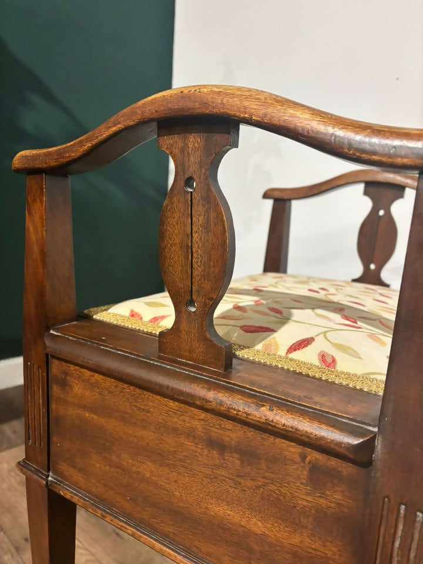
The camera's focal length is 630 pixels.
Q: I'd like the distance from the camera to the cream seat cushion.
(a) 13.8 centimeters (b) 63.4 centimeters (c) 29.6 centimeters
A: b
